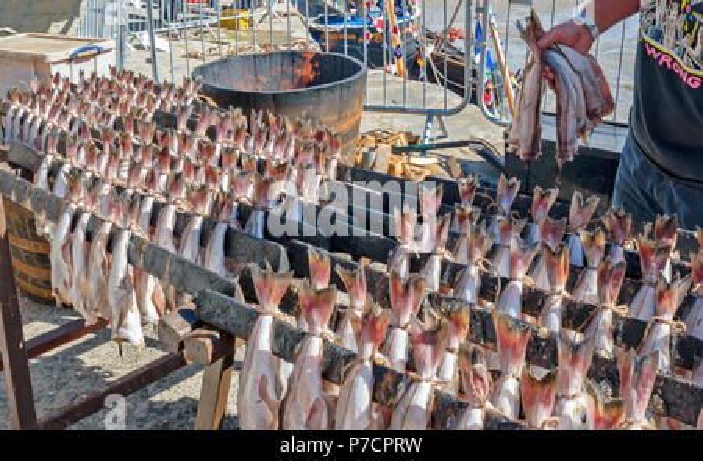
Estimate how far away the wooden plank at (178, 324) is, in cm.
170.0
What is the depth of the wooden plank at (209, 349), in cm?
168.4
